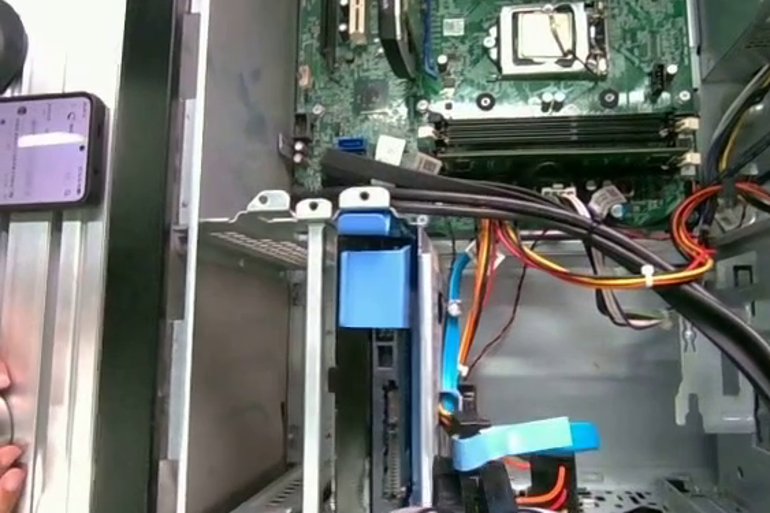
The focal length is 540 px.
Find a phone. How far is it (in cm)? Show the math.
Pixel: (52, 134)
Opposite edges: (53, 95), (53, 209)
Span in pixels = 209 - 95 = 114 px
True span: about 7.9 cm
Depth = focal length * true span / span in pixels = 540 * 7.9 / 114 = 37.4 cm
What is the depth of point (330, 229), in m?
0.193
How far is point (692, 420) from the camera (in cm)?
26.4
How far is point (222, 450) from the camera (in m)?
0.236
